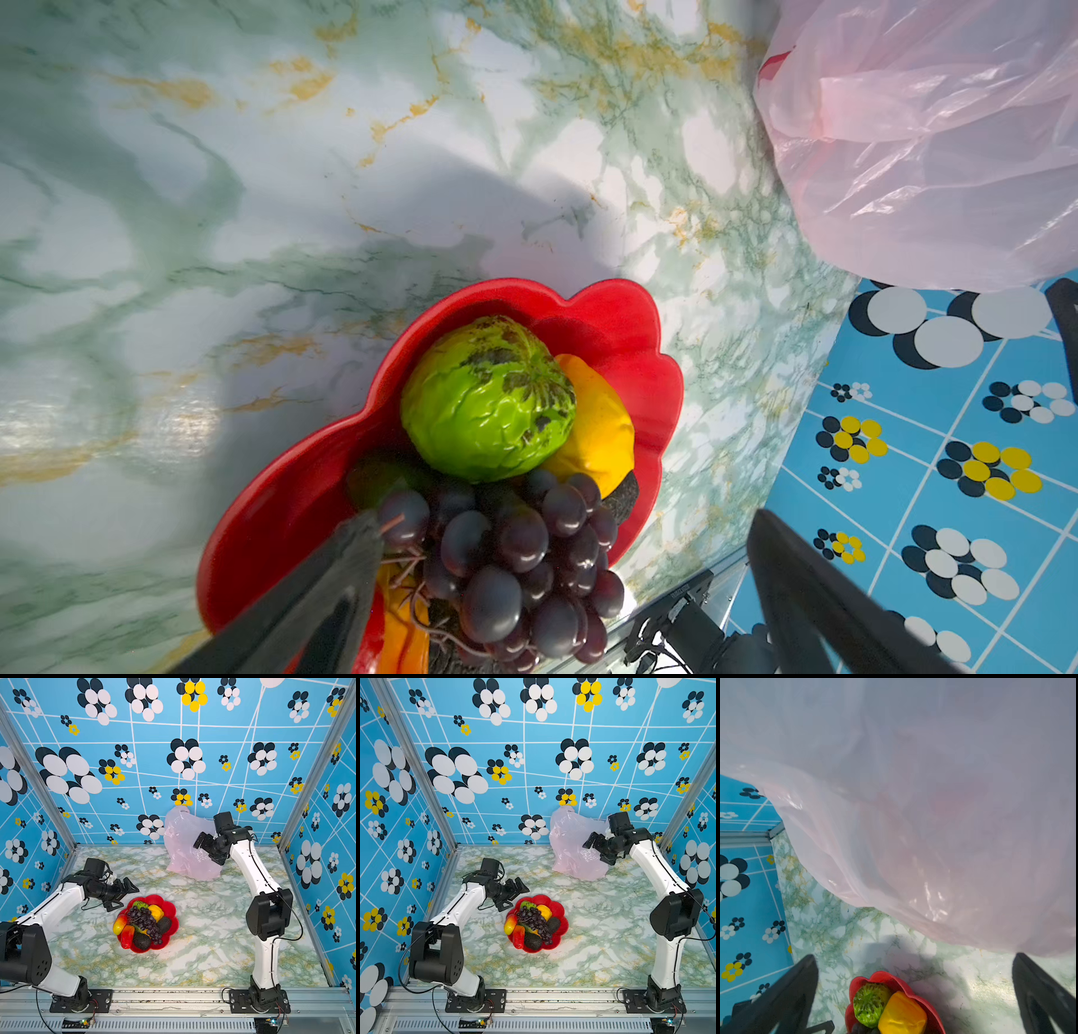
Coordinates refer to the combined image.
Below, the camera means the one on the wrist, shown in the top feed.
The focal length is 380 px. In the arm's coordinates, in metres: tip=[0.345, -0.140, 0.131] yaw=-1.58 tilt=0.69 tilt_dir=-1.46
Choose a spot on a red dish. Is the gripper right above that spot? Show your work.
Red dish: pixel (619, 319)
Spot straight below the gripper: (457, 416)
Offset right in the image ≈ 0.109 m
Offset up in the image ≈ -0.002 m
Image right, in the arm's axes = (cos(yaw), sin(yaw)) = (cos(-1.58), sin(-1.58)) = (-0.009, -1.000)
Image up, in the arm's axes = (-sin(yaw), cos(yaw)) = (1.000, -0.009)
Move = offset right × image right + offset up × image up = 0.109 × (-0.009, -1.000) + (-0.002) × (1.000, -0.009) = (-0.003, -0.109) m
Goal = tip + move = (0.345, -0.140) + (-0.003, -0.109) = (0.342, -0.249) m
Length of the move = √((-0.003)² + (-0.109)²) = 0.109 m
Lined up (within 0.02 m)? 0.109 ≥ 0.02, so no
